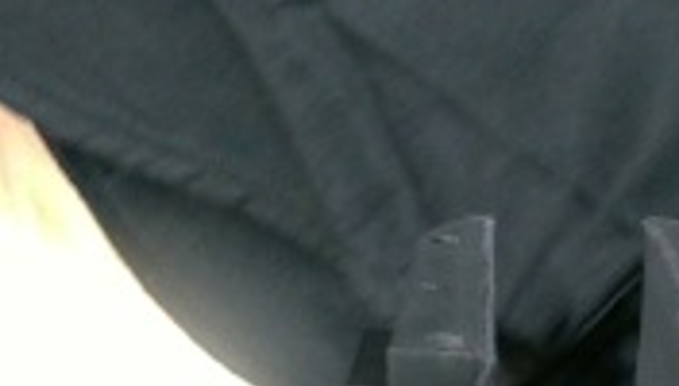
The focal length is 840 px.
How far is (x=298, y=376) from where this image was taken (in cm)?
17.3

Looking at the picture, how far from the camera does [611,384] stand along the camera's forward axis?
0.126 m

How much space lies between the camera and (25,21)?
19.9 centimetres

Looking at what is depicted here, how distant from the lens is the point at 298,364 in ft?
0.571

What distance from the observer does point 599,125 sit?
0.156 meters

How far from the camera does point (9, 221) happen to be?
230 mm

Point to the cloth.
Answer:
[646,21]
